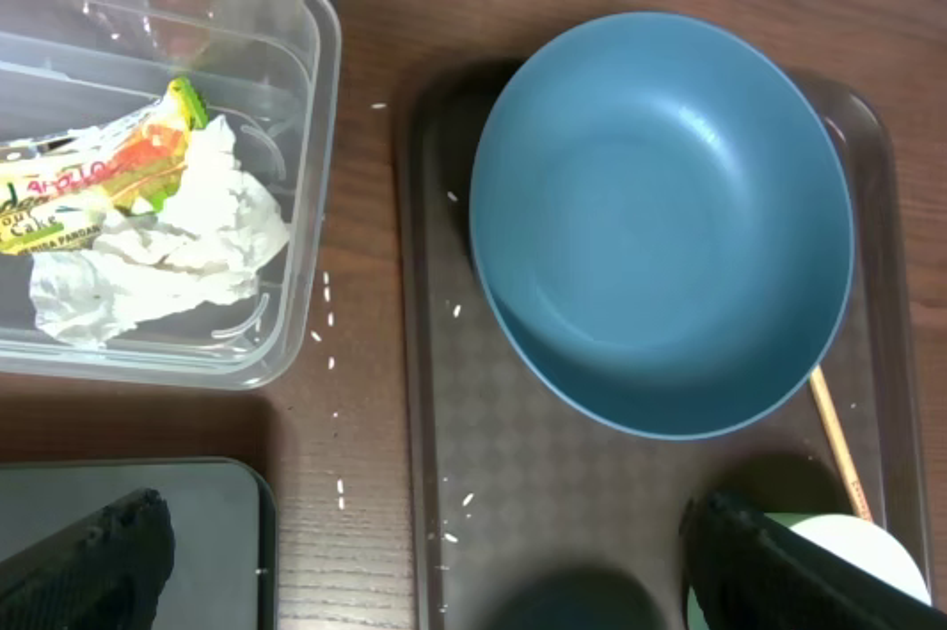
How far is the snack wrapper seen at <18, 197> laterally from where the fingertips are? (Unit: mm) 162 to the left
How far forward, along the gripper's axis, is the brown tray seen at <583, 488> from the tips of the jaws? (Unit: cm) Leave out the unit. 16.1
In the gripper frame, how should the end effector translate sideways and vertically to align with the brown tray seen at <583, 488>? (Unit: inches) 3.2 to the right, 5.5 down
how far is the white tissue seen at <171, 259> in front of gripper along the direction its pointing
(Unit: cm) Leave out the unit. 14.9
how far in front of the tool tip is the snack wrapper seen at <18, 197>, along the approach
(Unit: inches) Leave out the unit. 6.1
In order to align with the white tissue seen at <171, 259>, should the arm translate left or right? left
